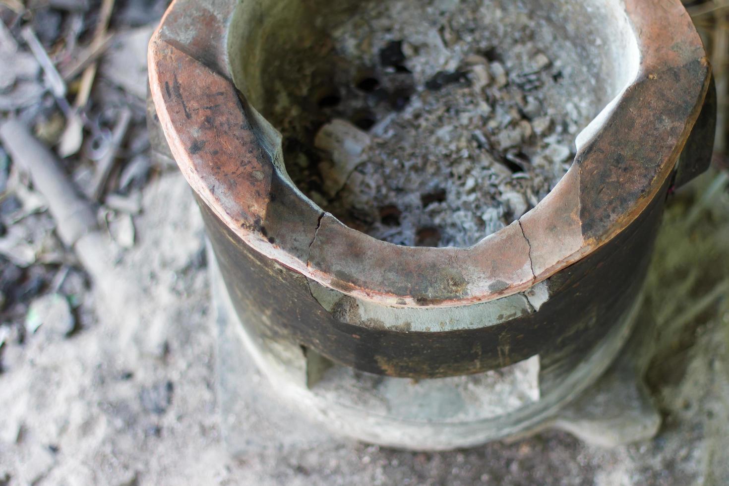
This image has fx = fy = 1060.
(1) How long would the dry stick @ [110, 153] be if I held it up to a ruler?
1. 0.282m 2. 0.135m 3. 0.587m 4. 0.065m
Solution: 4
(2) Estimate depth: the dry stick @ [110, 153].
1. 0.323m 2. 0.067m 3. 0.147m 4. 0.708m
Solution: 4
